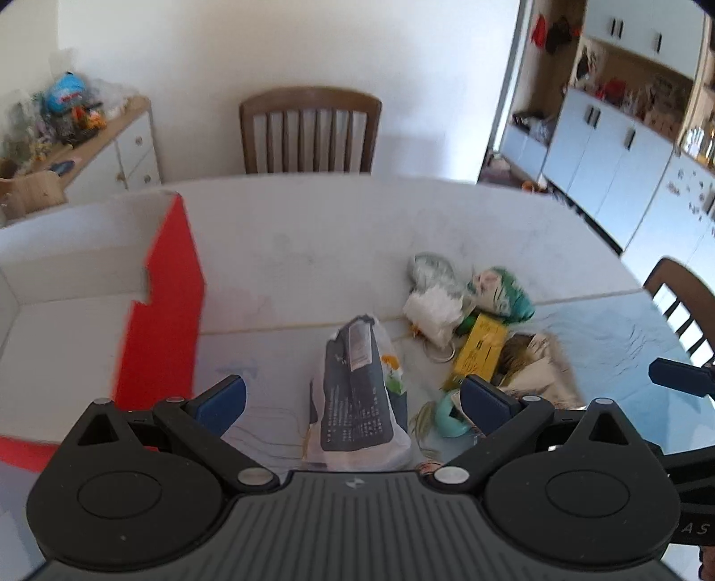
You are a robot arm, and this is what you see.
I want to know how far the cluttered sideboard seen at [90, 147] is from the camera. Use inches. 22.1 in
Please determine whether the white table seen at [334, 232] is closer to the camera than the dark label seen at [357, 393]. no
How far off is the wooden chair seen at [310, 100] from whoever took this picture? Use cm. 91.4 cm
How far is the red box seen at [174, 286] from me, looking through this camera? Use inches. 8.8 in
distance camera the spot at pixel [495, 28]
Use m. 0.848 m
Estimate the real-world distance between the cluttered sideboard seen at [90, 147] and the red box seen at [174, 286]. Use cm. 71.0 cm
